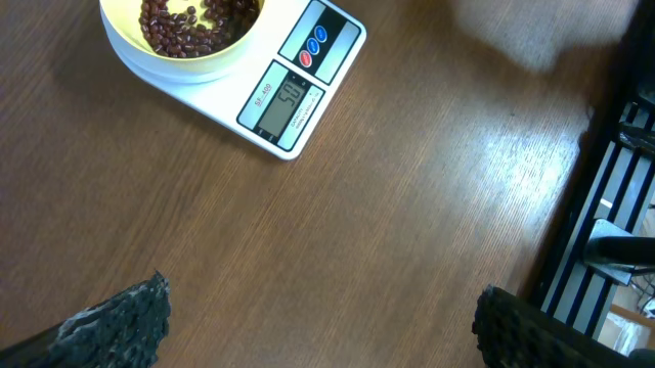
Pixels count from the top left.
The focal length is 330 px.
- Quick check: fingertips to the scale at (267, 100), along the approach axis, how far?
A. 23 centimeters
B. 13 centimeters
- A
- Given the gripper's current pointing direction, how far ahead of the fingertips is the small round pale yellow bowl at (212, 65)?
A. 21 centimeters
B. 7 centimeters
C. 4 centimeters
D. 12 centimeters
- A
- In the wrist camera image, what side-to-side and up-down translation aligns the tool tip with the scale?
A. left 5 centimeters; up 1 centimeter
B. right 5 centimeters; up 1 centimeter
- A
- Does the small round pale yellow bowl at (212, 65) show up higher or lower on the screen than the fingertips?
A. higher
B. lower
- A
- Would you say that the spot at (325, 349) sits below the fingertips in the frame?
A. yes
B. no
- A
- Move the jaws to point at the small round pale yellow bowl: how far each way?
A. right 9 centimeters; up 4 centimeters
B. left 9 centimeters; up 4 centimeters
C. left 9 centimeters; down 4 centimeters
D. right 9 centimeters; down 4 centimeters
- B
